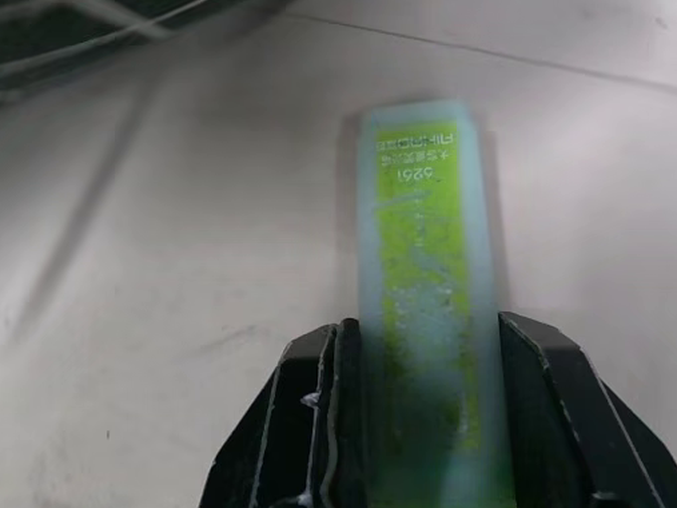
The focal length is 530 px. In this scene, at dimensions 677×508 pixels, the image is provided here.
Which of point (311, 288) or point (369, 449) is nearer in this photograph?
point (369, 449)

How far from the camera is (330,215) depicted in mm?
121

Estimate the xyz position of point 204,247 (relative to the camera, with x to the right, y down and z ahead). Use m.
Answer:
(-0.031, -0.001, 0.125)

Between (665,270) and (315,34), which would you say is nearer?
(665,270)

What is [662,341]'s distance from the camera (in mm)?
97

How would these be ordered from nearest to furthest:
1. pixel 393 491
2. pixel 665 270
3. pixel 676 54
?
1. pixel 393 491
2. pixel 665 270
3. pixel 676 54

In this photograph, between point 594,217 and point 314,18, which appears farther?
point 314,18

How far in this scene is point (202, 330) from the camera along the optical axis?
4.58 inches

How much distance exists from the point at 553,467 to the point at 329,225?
0.236 feet

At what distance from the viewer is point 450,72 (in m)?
0.13

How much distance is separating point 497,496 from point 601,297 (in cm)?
4.7

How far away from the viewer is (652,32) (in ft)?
0.43

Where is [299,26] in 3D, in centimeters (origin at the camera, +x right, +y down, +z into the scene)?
(-1.1, -6.2, 14.7)

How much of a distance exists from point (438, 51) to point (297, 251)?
0.215 ft

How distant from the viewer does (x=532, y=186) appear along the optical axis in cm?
11.5

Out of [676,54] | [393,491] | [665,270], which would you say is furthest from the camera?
[676,54]

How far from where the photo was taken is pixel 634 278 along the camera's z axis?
103 millimetres

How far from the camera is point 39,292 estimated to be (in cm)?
12.8

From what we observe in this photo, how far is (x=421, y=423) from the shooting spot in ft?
0.28

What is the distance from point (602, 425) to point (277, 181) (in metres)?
0.09

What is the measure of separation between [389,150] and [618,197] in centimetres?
5.1

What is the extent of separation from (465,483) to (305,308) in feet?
0.16

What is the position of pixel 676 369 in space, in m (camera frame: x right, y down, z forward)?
(0.064, 0.022, 0.094)
